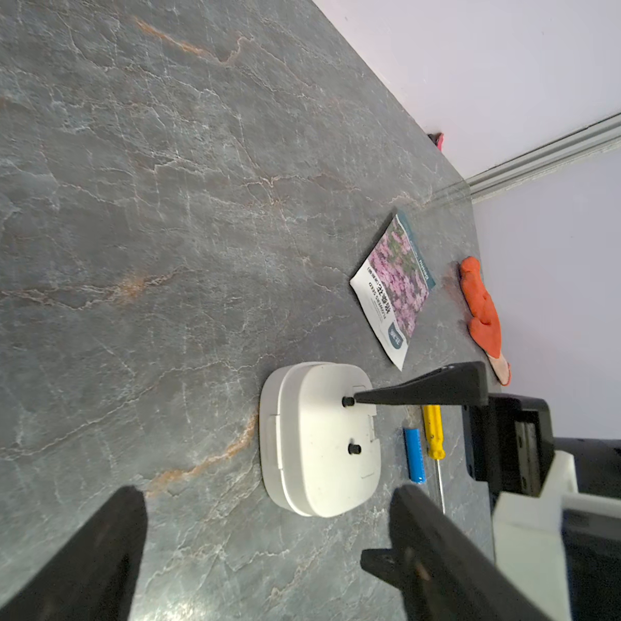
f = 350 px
Q1. How far away along the pointing direction is the yellow-handled screwdriver from the gripper fingertips in m?
A1. 0.232 meters.

Q2. How far are the fingers' ends from the seed packet in m?
A2. 0.332 meters.

Q3. Find the left/right offset of the yellow-handled screwdriver relative to the tips of the gripper. In m, please.
A3. Right: 0.186 meters.

